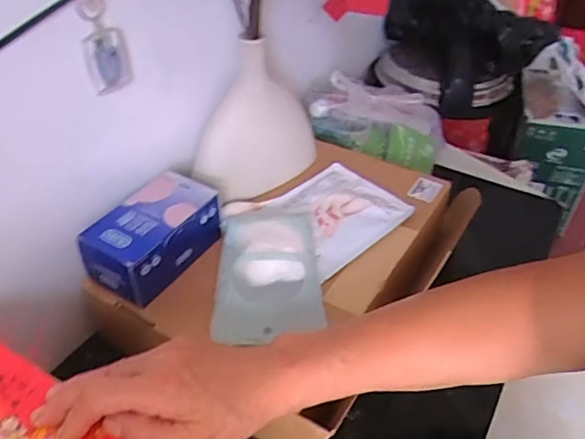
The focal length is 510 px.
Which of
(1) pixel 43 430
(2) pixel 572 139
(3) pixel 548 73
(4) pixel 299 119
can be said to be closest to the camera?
(1) pixel 43 430

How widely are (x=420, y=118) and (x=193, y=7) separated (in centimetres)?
39.7

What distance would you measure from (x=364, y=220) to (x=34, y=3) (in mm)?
363

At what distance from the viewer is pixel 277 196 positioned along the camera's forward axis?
0.595 m

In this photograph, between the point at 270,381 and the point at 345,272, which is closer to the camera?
the point at 270,381

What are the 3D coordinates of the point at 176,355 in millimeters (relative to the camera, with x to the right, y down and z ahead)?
(-77, 90, 336)

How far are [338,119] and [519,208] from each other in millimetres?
297

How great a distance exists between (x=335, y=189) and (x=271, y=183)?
0.087 m

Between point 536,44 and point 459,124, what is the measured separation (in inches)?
6.63

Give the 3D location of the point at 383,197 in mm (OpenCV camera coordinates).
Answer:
(104, -26, 588)

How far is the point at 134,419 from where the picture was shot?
12.53 inches

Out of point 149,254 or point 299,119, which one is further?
point 299,119

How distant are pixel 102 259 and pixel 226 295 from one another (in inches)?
4.56

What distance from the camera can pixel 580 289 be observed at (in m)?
0.358

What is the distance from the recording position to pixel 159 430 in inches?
12.61

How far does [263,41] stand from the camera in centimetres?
51.3

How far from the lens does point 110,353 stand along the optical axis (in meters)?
0.562

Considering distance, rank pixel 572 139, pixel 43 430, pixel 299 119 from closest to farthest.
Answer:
pixel 43 430
pixel 299 119
pixel 572 139

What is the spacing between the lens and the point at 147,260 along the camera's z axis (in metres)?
0.456

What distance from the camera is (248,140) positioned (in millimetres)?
589

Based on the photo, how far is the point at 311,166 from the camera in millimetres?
638

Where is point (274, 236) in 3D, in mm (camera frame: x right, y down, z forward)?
(-18, 17, 508)

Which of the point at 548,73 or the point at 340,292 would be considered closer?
the point at 340,292
